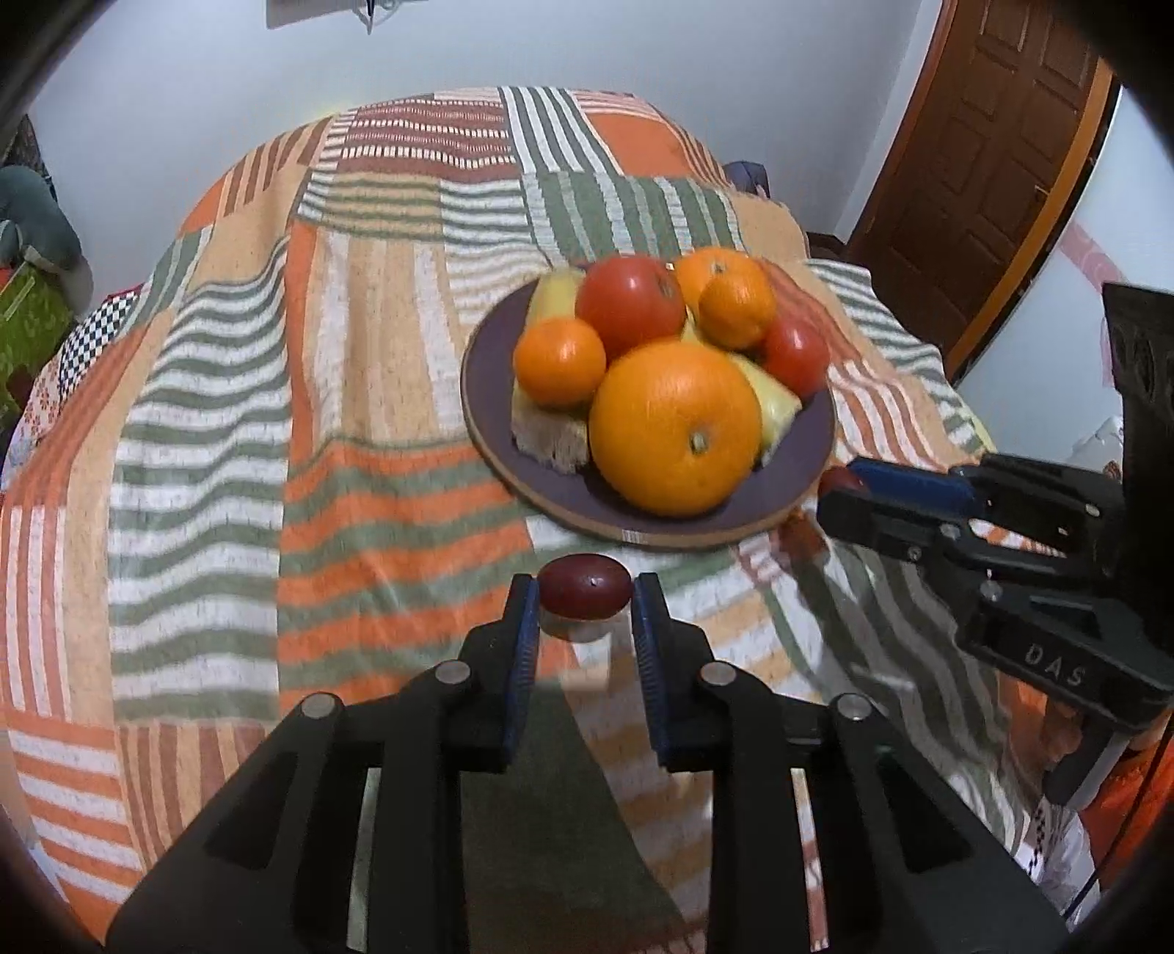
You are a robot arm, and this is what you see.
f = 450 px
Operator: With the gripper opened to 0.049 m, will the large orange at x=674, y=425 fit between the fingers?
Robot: No
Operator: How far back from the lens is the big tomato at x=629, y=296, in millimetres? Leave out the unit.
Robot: 169
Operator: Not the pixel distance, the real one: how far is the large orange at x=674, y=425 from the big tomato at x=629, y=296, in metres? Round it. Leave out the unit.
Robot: 0.06
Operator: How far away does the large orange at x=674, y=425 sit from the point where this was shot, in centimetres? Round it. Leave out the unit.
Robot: 15
